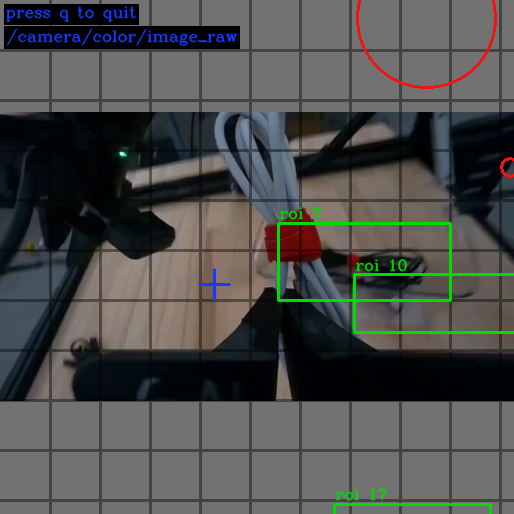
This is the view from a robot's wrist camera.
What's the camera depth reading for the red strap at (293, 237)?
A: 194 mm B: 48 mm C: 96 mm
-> C
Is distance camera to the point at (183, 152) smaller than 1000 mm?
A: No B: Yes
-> A
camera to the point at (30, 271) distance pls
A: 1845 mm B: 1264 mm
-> A
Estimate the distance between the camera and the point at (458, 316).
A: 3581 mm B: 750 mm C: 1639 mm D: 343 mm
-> D
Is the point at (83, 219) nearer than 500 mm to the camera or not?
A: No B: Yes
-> B
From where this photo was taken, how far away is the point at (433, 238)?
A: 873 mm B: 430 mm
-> B
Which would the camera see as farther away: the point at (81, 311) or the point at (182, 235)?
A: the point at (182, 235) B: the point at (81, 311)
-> A
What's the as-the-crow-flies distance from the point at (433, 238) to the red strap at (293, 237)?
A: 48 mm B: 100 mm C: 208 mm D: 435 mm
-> D
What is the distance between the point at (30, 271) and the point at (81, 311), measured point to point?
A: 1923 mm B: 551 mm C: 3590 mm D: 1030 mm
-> A
